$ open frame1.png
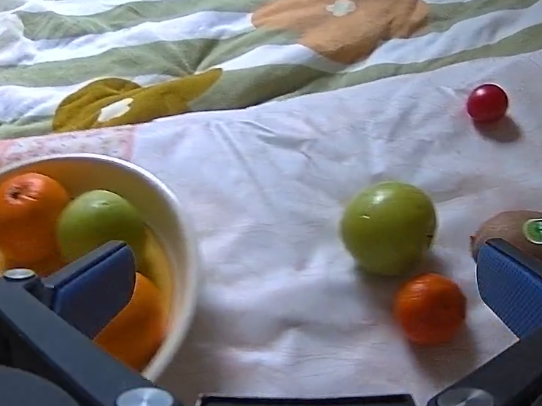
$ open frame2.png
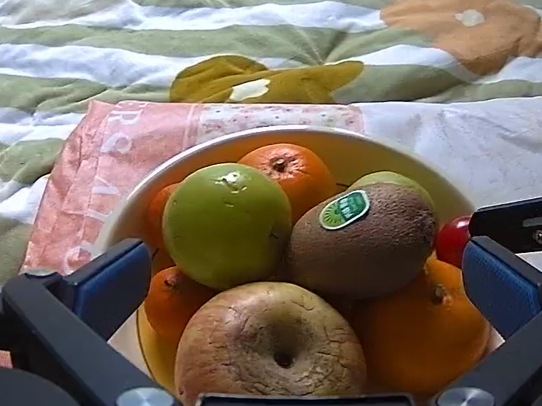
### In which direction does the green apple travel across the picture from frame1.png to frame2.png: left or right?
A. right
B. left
B.

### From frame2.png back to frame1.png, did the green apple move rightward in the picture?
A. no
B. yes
B.

